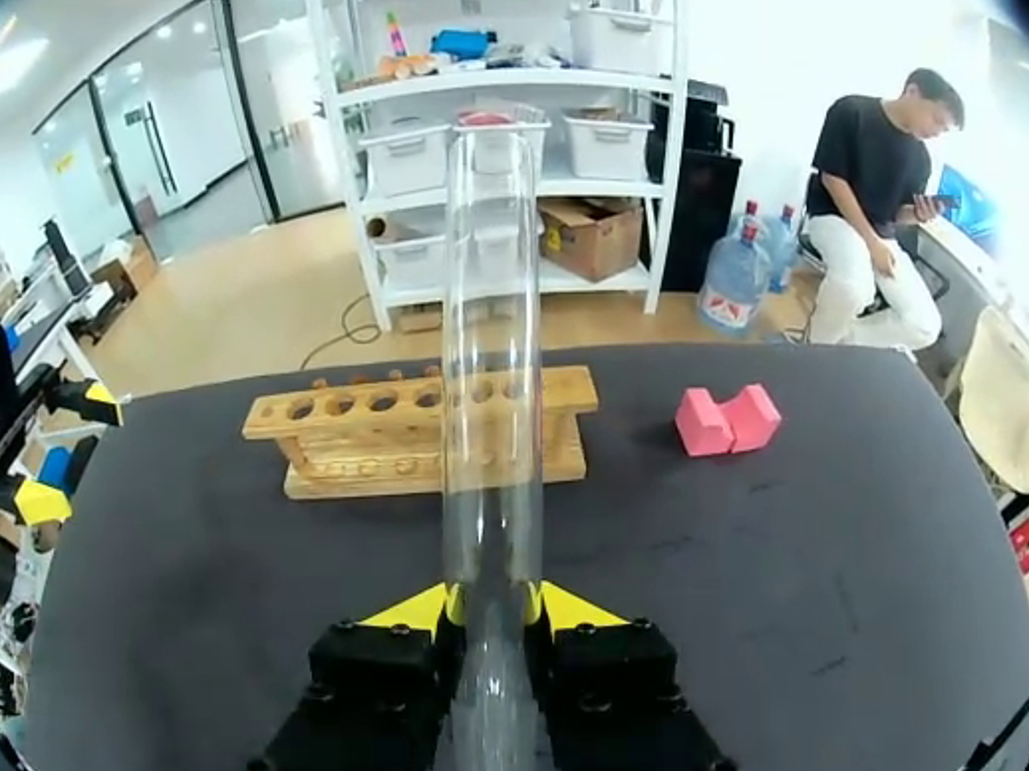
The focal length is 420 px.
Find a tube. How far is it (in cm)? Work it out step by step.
Pixel: (489, 299)
Endpoints: (445, 495), (541, 495)
Apparent span = 541 - 445 = 96 px
Actual span ~ 2.3 cm
Distance = focal length * actual span / apparent span = 420 * 2.3 / 96 = 10.1 cm
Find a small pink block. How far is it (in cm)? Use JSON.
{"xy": [702, 424], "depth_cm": 29.9}
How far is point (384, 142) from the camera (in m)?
1.053
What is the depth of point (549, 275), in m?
1.591
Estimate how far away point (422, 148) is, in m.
1.102
